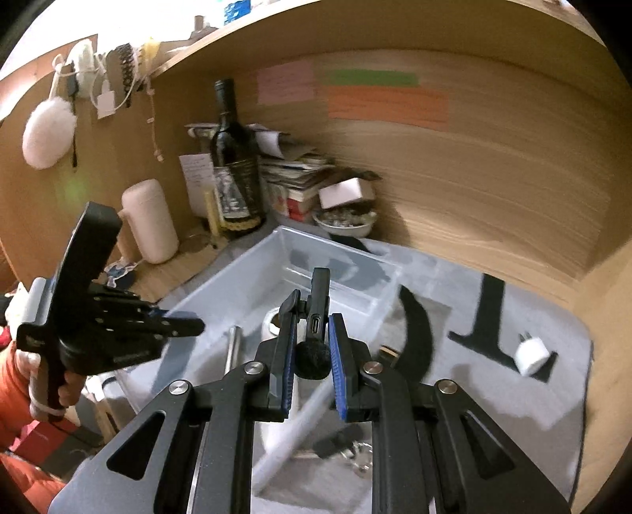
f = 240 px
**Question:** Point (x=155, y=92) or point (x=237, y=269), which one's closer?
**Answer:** point (x=237, y=269)

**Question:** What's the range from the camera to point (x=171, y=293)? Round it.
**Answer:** about 33 cm

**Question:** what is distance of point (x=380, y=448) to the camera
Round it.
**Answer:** about 5 cm

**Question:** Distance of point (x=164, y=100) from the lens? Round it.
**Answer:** about 33 cm

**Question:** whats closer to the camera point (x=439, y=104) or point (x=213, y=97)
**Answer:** point (x=439, y=104)

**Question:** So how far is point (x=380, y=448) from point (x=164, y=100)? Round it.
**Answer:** about 55 cm

